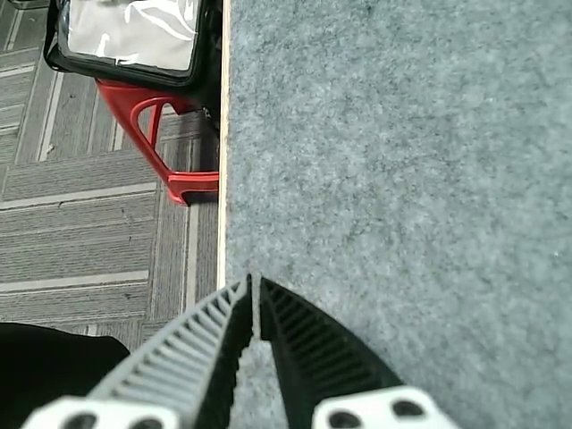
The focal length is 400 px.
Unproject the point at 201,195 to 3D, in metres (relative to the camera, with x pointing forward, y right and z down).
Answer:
(1.289, -0.265, -0.061)

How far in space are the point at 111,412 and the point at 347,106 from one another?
0.161 metres

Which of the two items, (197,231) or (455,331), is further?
(197,231)

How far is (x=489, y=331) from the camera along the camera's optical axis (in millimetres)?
146

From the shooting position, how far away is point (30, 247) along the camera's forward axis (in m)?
1.355

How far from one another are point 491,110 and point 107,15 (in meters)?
0.736

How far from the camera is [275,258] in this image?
0.174m

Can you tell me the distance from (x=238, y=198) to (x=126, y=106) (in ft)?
2.982

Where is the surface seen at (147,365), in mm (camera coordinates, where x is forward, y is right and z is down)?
(90, -30, 33)

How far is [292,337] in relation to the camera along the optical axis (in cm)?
10.4

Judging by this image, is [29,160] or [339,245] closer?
[339,245]

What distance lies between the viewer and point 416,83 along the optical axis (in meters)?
0.189

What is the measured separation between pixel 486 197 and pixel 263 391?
0.381ft

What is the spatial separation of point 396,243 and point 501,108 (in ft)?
0.248

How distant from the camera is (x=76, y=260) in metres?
1.299

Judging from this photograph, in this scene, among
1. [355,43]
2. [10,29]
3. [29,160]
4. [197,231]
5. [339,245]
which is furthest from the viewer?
[10,29]

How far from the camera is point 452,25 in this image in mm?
196

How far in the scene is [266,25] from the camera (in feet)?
0.732

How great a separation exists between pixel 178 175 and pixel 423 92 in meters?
1.103

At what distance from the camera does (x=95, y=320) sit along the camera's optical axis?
1.211 meters

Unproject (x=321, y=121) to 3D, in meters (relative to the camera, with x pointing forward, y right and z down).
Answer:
(0.193, 0.018, -0.044)

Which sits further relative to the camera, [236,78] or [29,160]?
[29,160]

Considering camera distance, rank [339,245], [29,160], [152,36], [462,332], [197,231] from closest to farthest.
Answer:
[462,332] → [339,245] → [152,36] → [197,231] → [29,160]
